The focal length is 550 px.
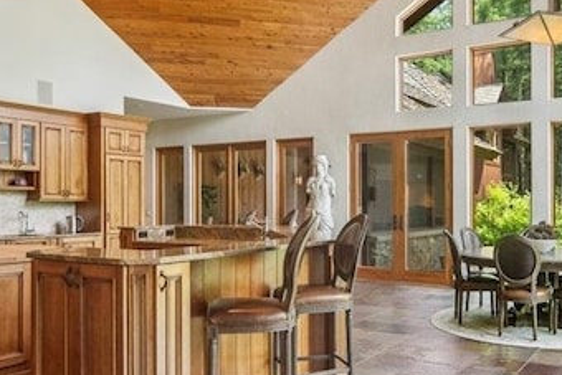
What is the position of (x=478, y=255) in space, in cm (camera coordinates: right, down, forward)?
(205, 70, 549)

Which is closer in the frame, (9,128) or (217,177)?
(9,128)

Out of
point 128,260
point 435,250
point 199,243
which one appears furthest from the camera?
point 435,250

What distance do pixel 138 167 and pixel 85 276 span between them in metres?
5.56

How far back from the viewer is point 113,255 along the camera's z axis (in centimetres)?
282

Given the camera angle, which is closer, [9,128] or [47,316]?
[47,316]

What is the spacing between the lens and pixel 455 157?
7909mm

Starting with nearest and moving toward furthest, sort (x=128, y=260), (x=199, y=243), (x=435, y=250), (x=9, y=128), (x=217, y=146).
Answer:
(x=128, y=260), (x=199, y=243), (x=9, y=128), (x=435, y=250), (x=217, y=146)

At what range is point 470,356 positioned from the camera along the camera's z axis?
4359 millimetres

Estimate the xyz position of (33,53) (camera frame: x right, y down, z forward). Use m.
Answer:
(-2.96, -1.62, 7.29)

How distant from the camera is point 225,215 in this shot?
1081 centimetres

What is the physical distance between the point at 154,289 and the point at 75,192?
211 inches

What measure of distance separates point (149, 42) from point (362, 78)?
10.7ft

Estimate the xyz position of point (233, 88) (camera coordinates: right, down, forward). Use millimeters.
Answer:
(-772, -1702, 9820)

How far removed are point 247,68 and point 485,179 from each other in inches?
170

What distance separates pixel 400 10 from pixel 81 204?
550cm

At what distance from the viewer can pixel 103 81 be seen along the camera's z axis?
26.3ft

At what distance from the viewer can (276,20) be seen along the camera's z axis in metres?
8.70

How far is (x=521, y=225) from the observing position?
7.40 meters

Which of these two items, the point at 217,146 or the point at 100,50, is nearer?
the point at 100,50

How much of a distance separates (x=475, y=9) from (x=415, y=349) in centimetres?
557

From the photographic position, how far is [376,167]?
29.1 feet

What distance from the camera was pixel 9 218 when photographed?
23.5ft
